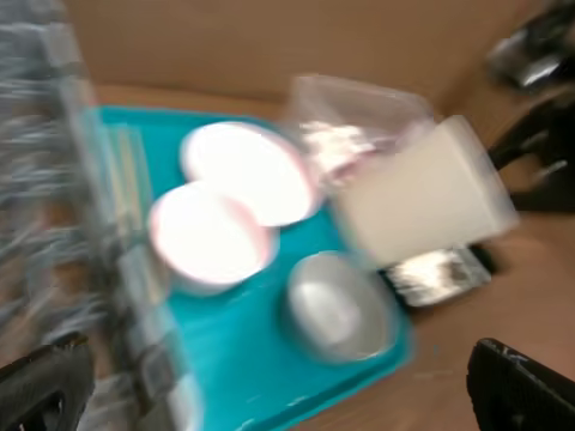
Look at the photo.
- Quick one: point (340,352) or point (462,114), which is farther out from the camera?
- It's point (462,114).
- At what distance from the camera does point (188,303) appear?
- It's roughly 14.5 inches from the lens.
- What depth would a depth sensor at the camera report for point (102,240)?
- 12.1 inches, roughly.
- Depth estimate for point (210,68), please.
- 23.9 inches.
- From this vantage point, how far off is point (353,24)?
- Around 26.0 inches.
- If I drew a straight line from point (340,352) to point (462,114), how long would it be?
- approx 31.8 inches
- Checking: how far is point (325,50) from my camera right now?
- 26.9 inches.
